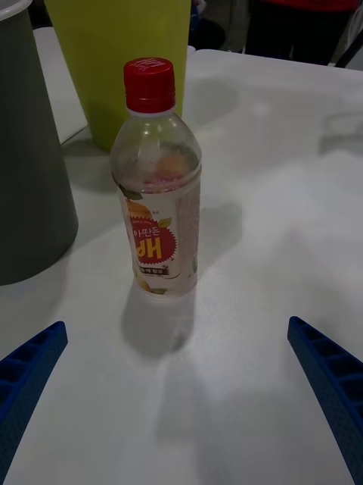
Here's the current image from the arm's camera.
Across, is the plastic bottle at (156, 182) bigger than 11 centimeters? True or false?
False.
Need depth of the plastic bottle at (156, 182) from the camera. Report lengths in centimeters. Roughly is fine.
It's about 20 centimeters away.
